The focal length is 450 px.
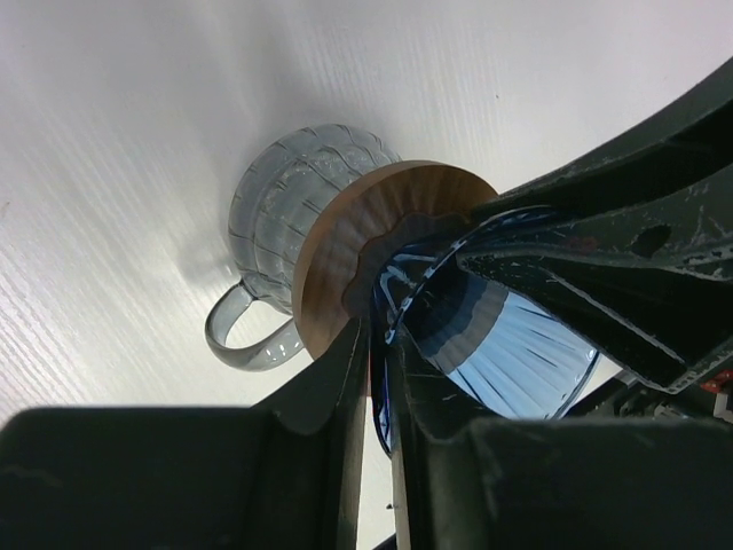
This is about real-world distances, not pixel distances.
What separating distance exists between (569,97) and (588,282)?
9.27 inches

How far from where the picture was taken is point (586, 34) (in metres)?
0.300

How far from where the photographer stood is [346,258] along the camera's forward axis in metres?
0.157

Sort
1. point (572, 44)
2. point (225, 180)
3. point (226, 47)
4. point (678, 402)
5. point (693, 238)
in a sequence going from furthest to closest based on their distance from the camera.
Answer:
point (678, 402), point (572, 44), point (225, 180), point (226, 47), point (693, 238)

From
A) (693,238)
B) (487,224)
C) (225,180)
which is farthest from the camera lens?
(225,180)

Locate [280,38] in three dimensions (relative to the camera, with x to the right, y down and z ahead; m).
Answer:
(-0.045, -0.116, 0.216)

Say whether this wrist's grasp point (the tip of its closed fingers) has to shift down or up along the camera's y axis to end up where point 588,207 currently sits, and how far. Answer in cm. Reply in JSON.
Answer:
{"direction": "up", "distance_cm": 4.0}

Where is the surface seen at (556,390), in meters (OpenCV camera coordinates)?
(0.070, 0.043, 0.169)

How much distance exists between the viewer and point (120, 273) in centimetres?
22.4

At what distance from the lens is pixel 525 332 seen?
0.577 ft

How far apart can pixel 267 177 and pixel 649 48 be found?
30.9 cm

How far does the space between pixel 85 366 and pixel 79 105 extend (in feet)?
0.426

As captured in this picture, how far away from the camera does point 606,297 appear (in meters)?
0.131

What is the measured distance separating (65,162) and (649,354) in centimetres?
24.0

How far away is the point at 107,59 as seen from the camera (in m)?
0.189

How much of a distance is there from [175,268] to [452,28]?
20.5 cm

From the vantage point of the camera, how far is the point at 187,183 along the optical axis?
0.222m

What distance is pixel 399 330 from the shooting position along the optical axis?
0.420 ft

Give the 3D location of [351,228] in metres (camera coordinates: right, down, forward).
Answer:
(-0.007, -0.016, 0.154)

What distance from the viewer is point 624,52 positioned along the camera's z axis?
32.1 centimetres

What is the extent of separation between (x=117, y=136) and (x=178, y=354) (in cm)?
12.0

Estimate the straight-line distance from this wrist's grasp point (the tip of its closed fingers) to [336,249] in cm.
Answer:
3.2

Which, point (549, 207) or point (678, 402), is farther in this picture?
point (678, 402)

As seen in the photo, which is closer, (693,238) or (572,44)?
(693,238)

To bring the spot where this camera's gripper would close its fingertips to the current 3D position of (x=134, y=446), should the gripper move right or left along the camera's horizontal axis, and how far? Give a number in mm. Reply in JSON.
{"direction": "left", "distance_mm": 18}

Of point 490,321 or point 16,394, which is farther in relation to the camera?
point 16,394

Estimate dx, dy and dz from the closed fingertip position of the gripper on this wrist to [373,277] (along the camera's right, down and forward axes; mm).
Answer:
(0, -18, 13)
